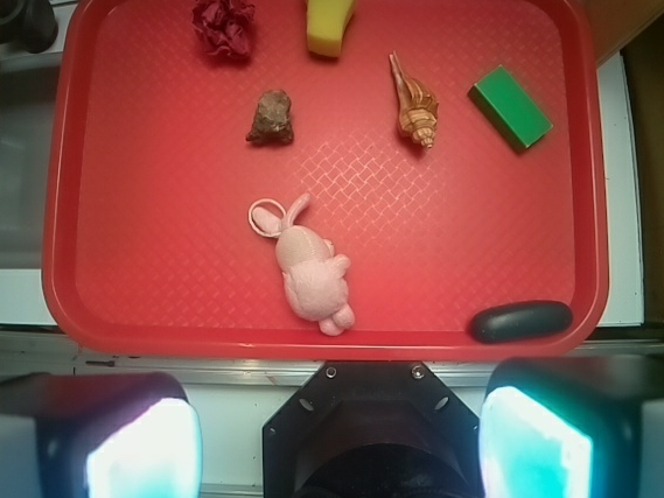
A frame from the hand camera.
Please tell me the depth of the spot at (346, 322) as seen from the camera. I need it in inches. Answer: 10.1 inches.
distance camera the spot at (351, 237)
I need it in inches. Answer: 11.2 inches.
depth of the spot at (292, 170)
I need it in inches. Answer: 11.3 inches.
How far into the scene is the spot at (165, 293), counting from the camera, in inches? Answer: 11.0 inches.
